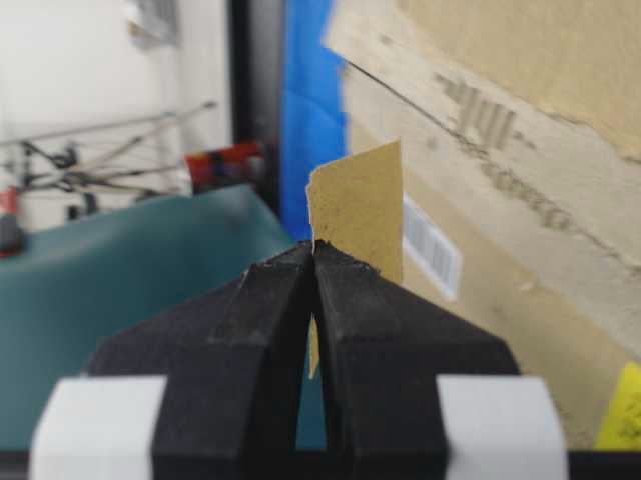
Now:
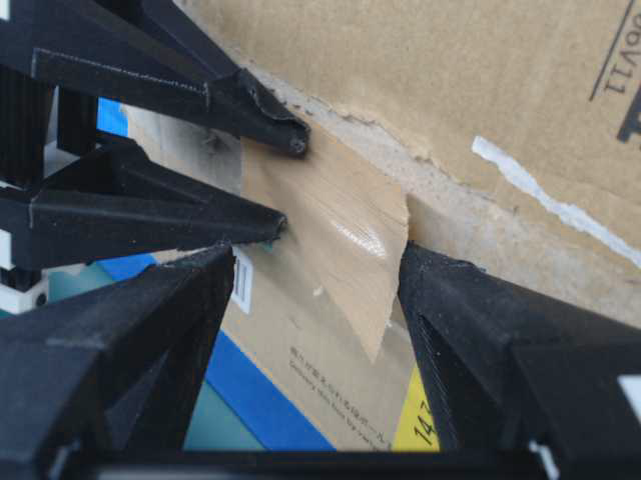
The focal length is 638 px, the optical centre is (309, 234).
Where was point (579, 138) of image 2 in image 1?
out of view
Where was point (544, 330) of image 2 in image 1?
on the gripper
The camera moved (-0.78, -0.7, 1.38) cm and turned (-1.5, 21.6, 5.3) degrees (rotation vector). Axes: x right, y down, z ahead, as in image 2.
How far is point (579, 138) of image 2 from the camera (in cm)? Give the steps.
Match in image 1: out of view, so can't triangulate
Estimated depth ≈ 9.5 cm
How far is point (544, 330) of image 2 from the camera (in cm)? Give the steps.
Match in image 1: it moves with the camera, so can't triangulate
Estimated depth ≈ 8.2 cm
